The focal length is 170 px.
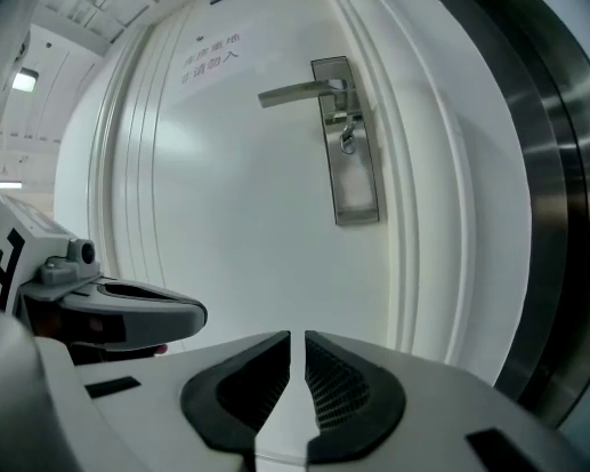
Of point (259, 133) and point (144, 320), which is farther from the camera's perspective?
point (259, 133)

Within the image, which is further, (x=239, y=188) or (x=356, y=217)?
(x=239, y=188)

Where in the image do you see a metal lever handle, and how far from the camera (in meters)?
(304, 92), 0.209 meters

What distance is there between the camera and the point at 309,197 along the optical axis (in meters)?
0.278

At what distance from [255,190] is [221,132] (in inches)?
6.04

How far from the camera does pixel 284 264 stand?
29.2cm

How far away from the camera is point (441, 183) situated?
7.48 inches

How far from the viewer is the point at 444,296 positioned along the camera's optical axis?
0.627ft

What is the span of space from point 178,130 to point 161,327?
0.446m

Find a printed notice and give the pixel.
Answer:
(211, 53)

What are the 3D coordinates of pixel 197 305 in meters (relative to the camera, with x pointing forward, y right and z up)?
(0.121, -0.078, -0.055)

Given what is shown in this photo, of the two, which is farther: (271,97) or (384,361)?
(271,97)

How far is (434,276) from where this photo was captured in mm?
199

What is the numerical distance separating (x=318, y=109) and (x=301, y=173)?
0.123 m

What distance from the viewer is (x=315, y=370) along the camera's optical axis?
0.279ft

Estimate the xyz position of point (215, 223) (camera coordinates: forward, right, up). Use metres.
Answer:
(0.323, -0.157, 0.026)

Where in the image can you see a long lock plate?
(345,150)

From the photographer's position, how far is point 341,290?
0.270 metres

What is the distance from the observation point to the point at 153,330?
0.289 feet

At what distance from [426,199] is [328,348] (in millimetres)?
231
